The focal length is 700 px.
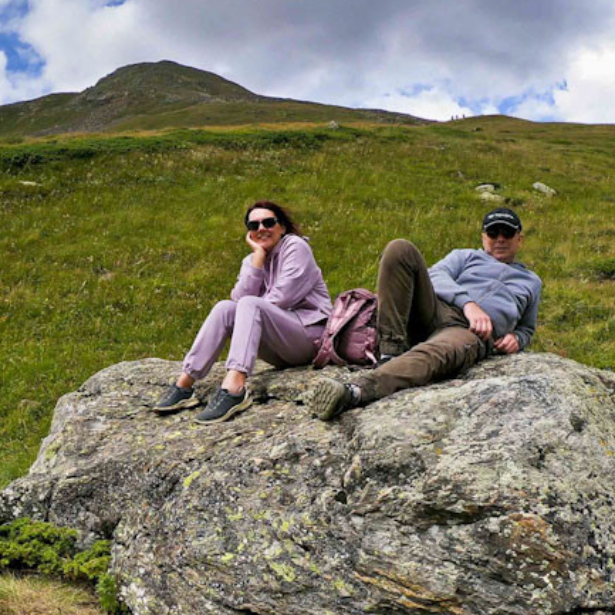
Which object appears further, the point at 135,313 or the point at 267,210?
the point at 135,313

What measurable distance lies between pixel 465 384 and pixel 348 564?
81.3 inches

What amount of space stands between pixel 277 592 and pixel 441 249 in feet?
51.8

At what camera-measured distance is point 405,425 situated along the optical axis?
242 inches

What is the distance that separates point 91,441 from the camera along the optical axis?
801 centimetres

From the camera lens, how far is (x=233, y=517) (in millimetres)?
6135

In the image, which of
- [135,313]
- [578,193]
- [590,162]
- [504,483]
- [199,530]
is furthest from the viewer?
[590,162]

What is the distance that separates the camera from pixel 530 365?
7443 millimetres

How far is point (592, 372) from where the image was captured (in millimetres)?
7108

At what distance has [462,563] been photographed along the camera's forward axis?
5082 mm

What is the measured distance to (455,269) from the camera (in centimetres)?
853

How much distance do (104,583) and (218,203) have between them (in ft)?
63.0

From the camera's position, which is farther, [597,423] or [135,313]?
[135,313]

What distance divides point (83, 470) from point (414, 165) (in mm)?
25530

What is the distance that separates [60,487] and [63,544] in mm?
616

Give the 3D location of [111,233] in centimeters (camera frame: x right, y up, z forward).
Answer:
(-609, 228, 2155)

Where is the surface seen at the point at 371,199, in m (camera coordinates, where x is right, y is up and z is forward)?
(2.27, 3.85, 25.36)

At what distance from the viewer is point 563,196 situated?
28.5m

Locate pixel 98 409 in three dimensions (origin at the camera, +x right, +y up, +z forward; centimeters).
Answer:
(-262, -129, 863)

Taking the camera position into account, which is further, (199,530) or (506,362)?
(506,362)

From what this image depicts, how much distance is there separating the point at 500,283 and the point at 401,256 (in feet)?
4.89

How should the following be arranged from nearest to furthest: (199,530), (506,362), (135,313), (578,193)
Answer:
(199,530)
(506,362)
(135,313)
(578,193)

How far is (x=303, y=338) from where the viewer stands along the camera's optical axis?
8.45m
